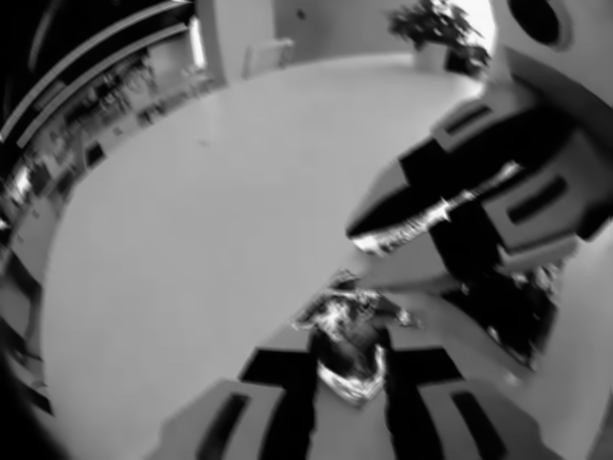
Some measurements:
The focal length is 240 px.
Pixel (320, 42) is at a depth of 2187 mm.
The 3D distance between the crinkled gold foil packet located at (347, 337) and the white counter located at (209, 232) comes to 151 mm.
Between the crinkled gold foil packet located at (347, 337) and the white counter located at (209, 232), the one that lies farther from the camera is the white counter.
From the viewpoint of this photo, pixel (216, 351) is 130 mm away.
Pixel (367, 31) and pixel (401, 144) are 2598 mm apart.
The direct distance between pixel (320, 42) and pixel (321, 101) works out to 2688 mm.
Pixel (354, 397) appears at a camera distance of 100 mm.
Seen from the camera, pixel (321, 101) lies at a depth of 417 mm.
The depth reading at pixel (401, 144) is 260 mm.
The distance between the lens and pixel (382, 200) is 110 mm.
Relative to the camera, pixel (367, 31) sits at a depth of 1794 mm.
